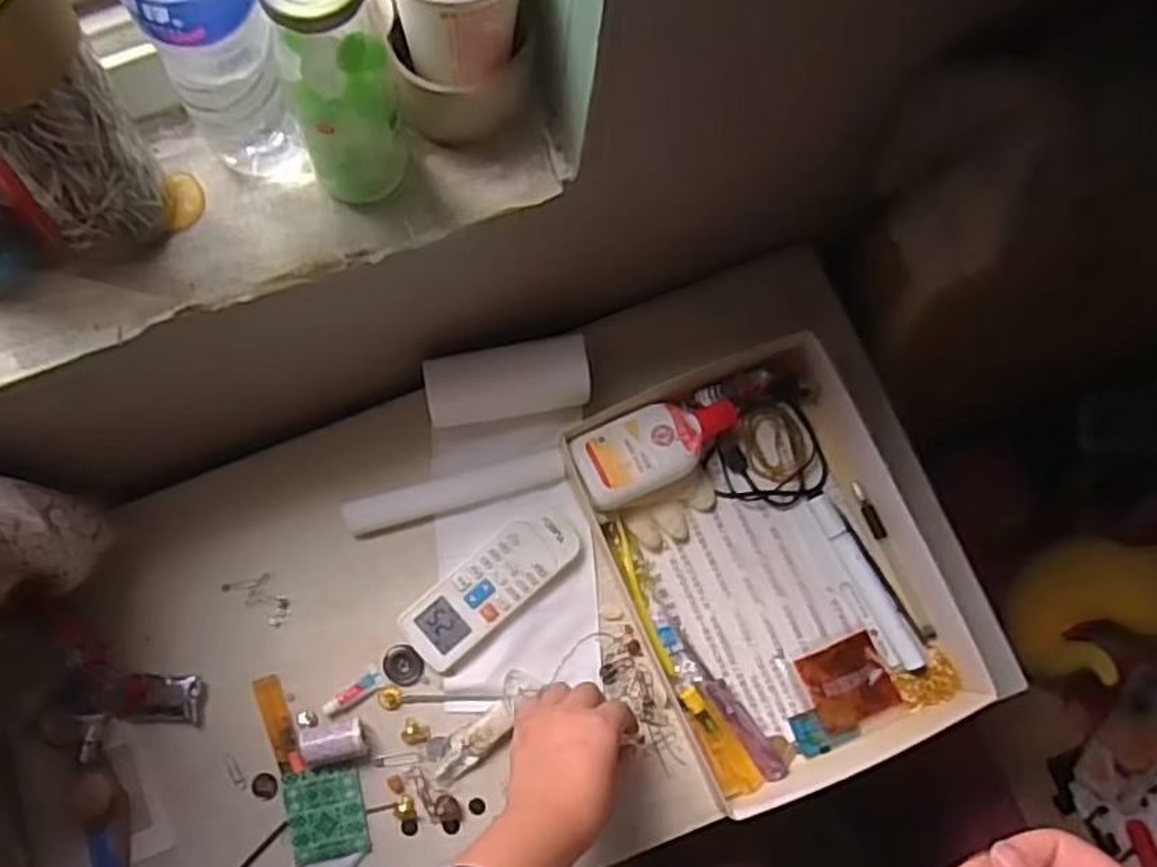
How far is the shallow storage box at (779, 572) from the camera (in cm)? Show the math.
Edges: (590, 333), (821, 790)
True size across the view ≈ 38.7 cm
Apparent size = √((821 − 590)² + (790 − 333)²) = 512 px
Focal length ≈ 820 px
Depth = focal length × true size / apparent size = 820 × 38.7 / 512 = 62.0 cm
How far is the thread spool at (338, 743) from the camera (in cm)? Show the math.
Edges: (299, 755), (367, 737)
True size across the view ≈ 5.2 cm
Apparent size = √((367 − 299)² + (755 − 737)²) = 70 px
Depth = focal length × true size / apparent size = 820 × 5.2 / 70 = 60.9 cm
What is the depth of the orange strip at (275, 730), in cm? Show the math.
Edges: (263, 676), (294, 771)
True size across the view ≈ 7.6 cm
Apparent size = √((294 − 263)² + (771 − 676)²) = 100 px
Depth = focal length × true size / apparent size = 820 × 7.6 / 100 = 62.3 cm
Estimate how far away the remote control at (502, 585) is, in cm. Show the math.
Edges: (416, 652), (565, 523)
True size across the view ≈ 15.1 cm
Apparent size = √((565 − 416)² + (652 − 523)²) = 197 px
Depth = focal length × true size / apparent size = 820 × 15.1 / 197 = 62.9 cm
